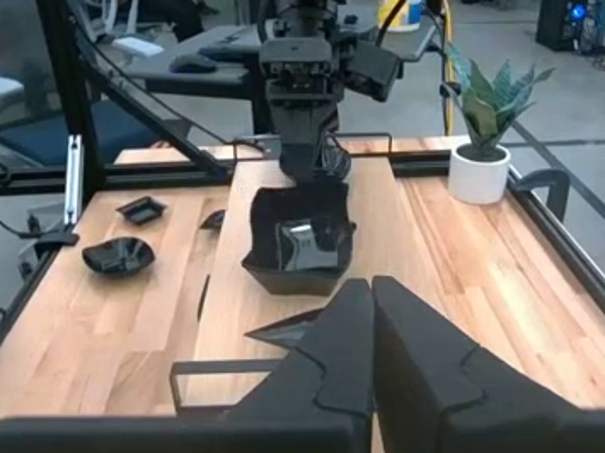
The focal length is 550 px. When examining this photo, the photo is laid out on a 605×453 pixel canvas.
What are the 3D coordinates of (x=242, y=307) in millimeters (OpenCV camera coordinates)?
(-49, 67, 466)

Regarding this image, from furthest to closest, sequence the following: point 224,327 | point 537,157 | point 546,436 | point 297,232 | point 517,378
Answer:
point 537,157, point 297,232, point 224,327, point 517,378, point 546,436

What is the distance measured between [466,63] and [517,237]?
286 millimetres

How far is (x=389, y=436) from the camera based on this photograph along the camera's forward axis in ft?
0.291

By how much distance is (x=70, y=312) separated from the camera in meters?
0.701

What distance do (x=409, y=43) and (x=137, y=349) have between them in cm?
95.3

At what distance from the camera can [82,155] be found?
0.927 metres

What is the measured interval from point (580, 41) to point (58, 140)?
455.8cm

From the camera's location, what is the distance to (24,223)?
247.4 cm

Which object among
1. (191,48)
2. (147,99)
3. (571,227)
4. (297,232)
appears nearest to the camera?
(297,232)

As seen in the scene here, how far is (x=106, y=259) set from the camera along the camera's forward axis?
0.755m

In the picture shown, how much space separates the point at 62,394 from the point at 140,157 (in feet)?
1.893

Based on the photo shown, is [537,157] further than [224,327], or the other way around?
[537,157]

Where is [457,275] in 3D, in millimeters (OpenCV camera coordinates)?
(209, 65, 738)

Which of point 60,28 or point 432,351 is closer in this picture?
point 432,351

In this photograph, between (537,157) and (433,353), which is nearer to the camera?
(433,353)

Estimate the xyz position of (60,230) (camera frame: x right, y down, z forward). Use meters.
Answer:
(-0.372, 0.006, 0.862)

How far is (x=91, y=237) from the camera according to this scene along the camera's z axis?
84.8 centimetres

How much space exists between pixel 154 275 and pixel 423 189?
0.470 meters

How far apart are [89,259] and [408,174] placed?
0.556m

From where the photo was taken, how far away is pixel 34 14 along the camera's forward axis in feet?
6.403

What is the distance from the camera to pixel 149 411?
0.564 m

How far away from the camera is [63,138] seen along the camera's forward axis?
74.03 inches
